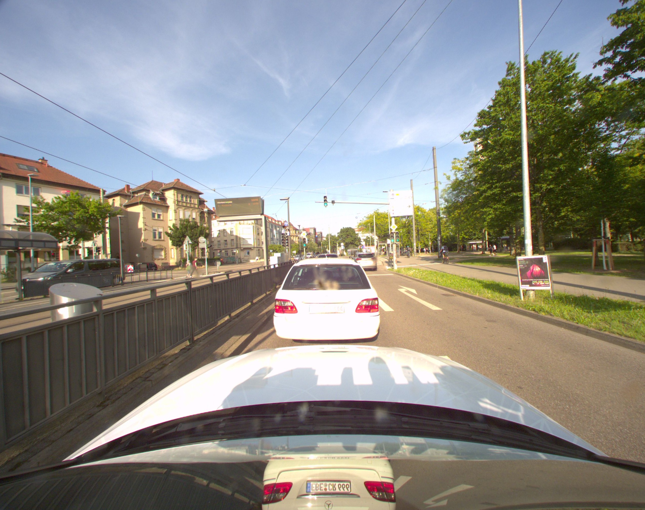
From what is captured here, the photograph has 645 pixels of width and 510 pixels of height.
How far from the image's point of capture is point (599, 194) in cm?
1092

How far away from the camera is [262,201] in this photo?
8.89m

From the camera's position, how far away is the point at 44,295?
461 inches

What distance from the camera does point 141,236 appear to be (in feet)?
144

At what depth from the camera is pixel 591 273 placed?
391 inches

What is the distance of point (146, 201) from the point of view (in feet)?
145

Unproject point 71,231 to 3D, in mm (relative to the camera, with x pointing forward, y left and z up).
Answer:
(28382, 30115, 2584)

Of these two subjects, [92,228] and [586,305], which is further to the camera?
[92,228]

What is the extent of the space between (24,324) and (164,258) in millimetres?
46404

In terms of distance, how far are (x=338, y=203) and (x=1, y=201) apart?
42.4 m

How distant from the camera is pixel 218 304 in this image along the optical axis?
462cm

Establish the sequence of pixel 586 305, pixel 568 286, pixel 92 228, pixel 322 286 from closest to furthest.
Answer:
1. pixel 322 286
2. pixel 586 305
3. pixel 568 286
4. pixel 92 228

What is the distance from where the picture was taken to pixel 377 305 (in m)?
3.67

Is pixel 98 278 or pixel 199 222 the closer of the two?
pixel 98 278

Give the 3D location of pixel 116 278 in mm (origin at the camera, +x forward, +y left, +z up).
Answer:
(15674, 13703, -1577)

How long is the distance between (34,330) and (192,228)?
3975 centimetres

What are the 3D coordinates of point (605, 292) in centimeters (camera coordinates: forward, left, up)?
(647, -748, -103)

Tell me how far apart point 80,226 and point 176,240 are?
1229 centimetres

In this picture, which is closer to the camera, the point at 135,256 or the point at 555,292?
the point at 555,292

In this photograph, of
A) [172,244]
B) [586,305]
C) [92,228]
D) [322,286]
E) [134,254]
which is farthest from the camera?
[134,254]

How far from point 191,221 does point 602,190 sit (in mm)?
56938

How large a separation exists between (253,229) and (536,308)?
252 ft

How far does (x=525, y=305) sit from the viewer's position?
6.05 metres
